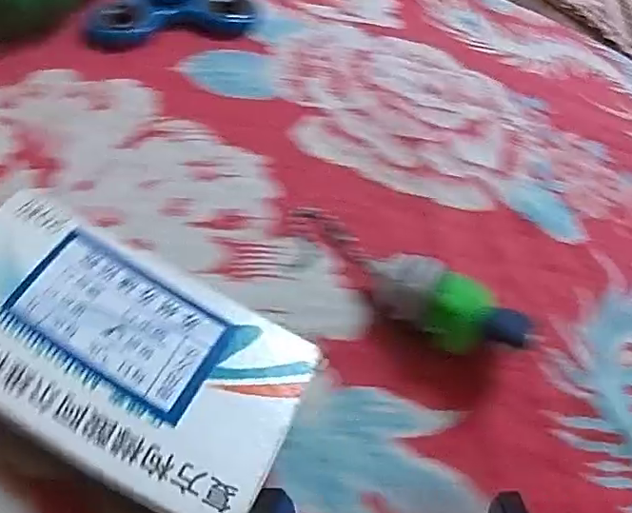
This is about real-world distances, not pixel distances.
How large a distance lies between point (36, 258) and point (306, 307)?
0.073 meters

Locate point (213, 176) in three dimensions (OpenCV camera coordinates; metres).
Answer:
(-0.032, -0.025, 0.180)

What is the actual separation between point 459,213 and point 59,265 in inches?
5.20

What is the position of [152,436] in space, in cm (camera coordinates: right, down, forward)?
(-3.3, 3.4, 10.8)

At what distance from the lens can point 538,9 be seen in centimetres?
69.1

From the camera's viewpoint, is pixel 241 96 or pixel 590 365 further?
pixel 241 96

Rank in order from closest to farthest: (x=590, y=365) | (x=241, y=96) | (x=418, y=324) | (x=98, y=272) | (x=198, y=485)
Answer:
(x=198, y=485) → (x=98, y=272) → (x=418, y=324) → (x=590, y=365) → (x=241, y=96)

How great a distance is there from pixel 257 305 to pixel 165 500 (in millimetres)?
65

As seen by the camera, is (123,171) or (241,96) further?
(241,96)

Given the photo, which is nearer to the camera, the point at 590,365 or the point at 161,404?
the point at 161,404

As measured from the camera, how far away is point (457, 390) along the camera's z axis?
0.155 meters

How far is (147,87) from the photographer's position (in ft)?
0.651

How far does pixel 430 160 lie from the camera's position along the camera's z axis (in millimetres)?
213

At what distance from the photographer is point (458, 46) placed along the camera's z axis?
28.0 centimetres

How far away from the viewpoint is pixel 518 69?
0.286m

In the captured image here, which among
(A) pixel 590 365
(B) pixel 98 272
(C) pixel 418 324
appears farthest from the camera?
(A) pixel 590 365

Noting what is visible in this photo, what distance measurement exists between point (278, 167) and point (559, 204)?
11.4 cm

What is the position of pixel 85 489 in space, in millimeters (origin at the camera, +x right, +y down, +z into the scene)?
(-53, 49, 116)

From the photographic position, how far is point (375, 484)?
13.3 centimetres

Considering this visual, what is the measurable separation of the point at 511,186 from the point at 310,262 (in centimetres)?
9.6

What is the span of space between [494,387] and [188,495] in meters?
0.095

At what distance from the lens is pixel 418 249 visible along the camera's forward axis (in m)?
0.184

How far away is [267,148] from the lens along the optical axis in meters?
0.194
